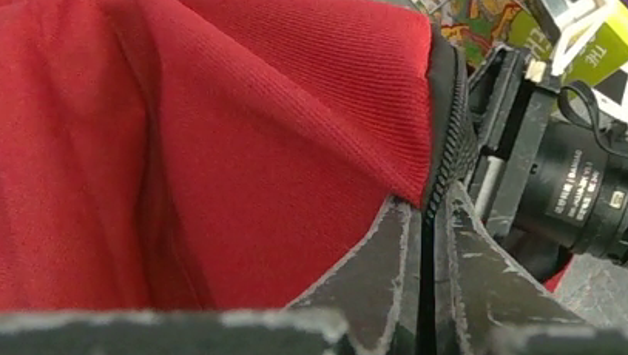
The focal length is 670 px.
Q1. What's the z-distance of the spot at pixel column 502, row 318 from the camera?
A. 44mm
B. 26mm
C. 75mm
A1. C

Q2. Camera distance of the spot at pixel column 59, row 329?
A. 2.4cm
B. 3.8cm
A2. B

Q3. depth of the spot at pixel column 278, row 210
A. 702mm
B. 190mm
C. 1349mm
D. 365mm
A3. B

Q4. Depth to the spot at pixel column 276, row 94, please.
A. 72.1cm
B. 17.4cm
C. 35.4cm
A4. B

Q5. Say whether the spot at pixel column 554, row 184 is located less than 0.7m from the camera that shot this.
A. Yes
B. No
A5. A

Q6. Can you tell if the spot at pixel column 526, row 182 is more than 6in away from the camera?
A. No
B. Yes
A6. B

